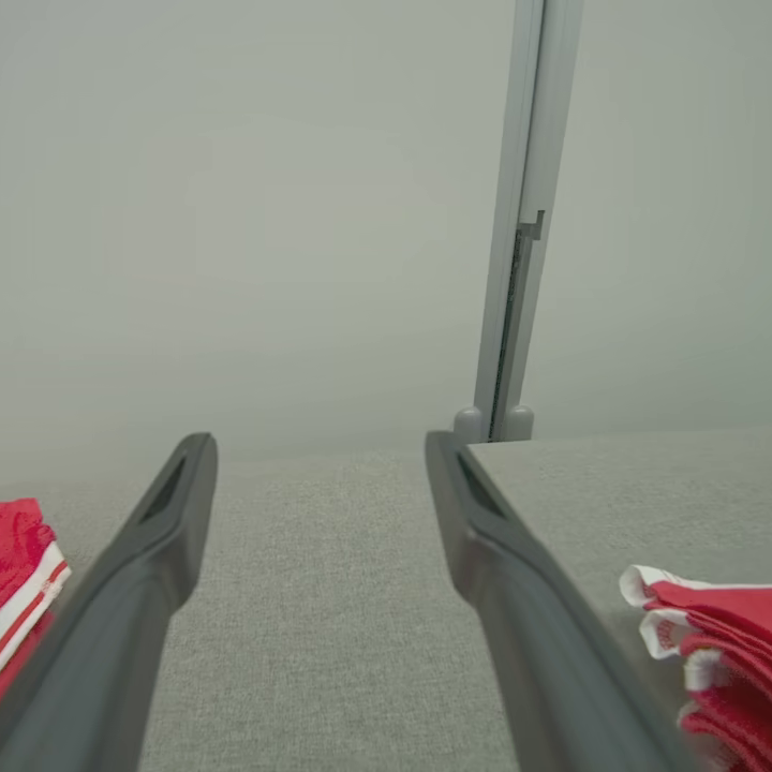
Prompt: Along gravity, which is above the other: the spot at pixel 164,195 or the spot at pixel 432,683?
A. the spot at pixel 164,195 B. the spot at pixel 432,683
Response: A

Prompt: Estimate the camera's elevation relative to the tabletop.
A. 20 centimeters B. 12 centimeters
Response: A

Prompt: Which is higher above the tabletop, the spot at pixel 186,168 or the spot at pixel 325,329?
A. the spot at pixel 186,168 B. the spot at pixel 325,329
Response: A

